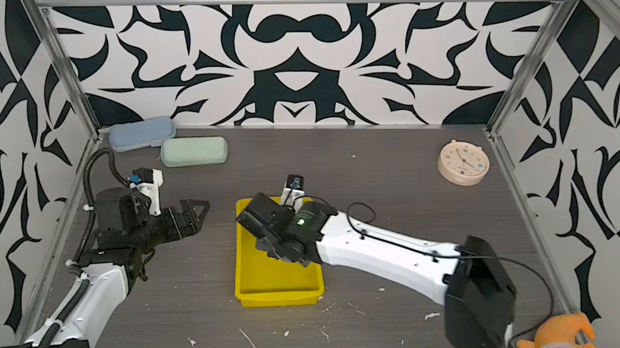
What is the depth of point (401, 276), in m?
0.535
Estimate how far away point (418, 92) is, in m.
1.193
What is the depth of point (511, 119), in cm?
120.9
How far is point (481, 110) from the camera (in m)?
1.227
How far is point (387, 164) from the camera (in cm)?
114.4
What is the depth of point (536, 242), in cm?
103.8
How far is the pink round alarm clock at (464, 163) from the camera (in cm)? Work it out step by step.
Physical size ≈ 14.0 cm
Opposite edges: (438, 163), (491, 163)
Size in the image = 491 - 438 = 53 px
Focal length ≈ 420 px
Depth = focal length × physical size / size in the image = 420 × 14.0 / 53 = 110.9 cm
